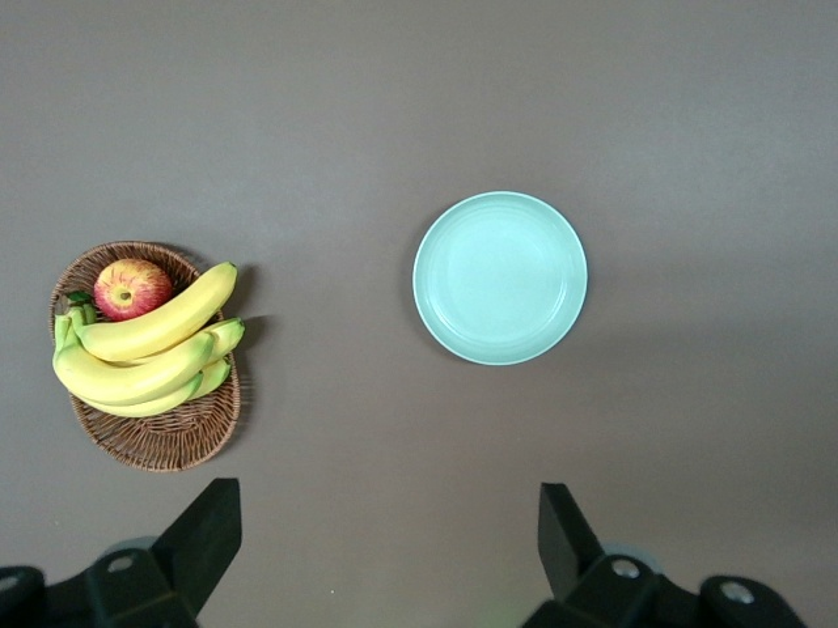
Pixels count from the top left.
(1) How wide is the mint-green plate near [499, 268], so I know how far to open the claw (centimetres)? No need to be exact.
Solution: 20 cm
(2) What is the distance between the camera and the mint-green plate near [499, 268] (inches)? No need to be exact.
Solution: 24 in
